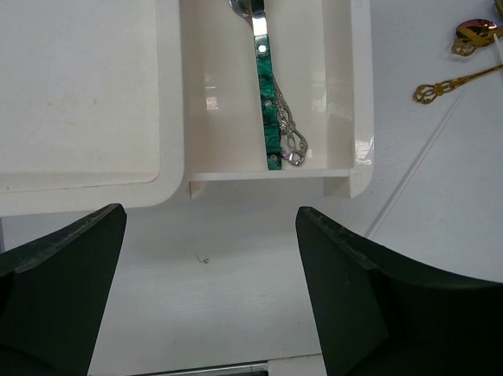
Centring the drawer near (338,91) horizontally in the photo means moving it to the left.
Since the green-handled fork near (262,82) won't move, the drawer near (338,91) must go to the left in the image to meet it.
